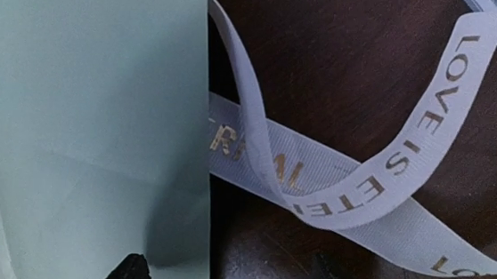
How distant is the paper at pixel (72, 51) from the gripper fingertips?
10.4cm, roughly.
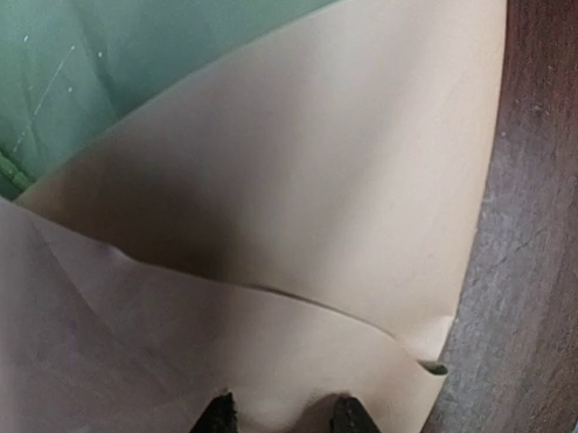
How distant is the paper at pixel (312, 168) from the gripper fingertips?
6.4cm, roughly.
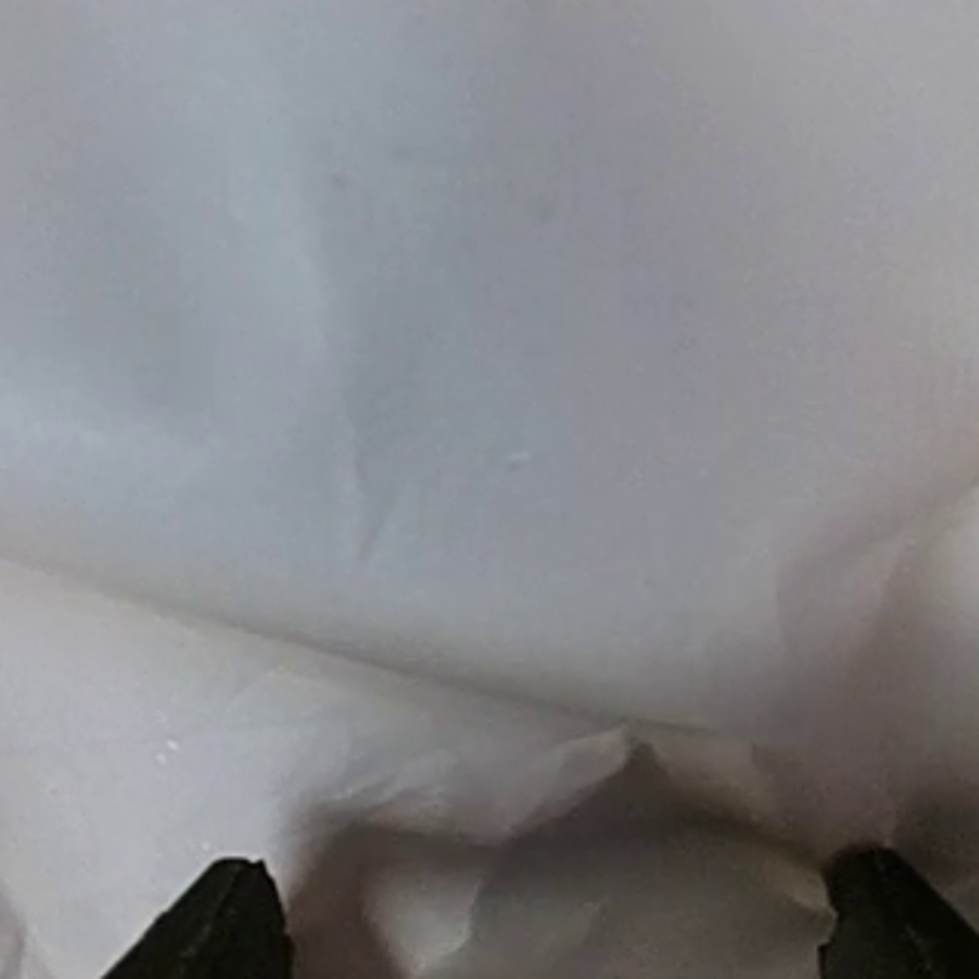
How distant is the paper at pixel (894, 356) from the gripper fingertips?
6.3cm, roughly.
